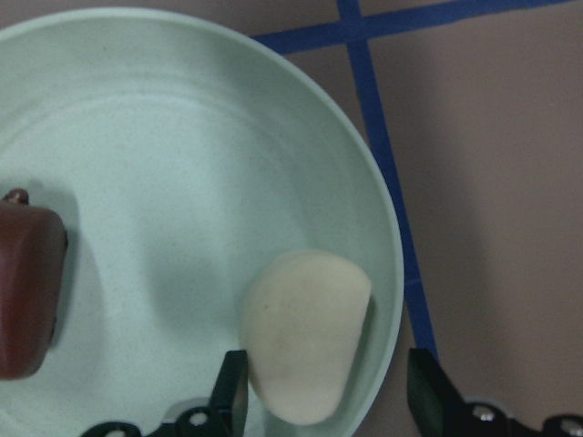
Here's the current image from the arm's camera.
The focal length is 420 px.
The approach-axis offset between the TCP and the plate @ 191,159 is 2.3 cm.
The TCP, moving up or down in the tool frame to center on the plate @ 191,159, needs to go 8.1 cm up.
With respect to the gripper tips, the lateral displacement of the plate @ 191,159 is 5.5 cm to the left.
